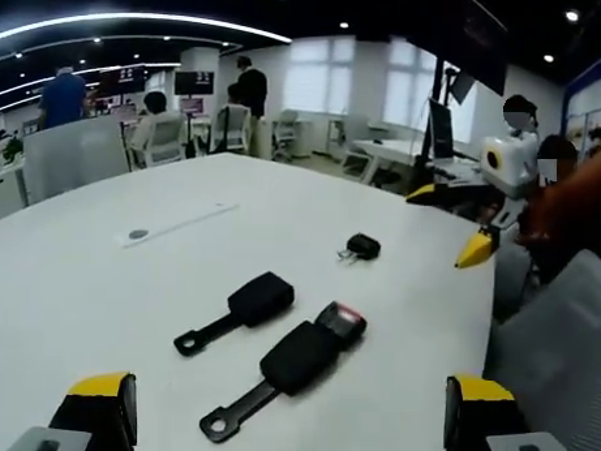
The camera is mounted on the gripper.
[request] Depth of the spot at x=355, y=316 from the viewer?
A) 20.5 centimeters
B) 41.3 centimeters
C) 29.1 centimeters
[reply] C
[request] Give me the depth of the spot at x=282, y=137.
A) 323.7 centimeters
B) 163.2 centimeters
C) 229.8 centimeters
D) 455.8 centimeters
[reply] D
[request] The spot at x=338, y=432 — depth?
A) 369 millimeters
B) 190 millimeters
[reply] B
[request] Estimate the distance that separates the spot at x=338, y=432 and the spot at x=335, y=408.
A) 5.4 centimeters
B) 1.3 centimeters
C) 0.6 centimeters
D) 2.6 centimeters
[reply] D
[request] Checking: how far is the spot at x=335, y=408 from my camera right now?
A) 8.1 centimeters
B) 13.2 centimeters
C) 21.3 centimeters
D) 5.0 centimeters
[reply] C
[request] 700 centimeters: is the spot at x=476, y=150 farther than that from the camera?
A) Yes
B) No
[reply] B
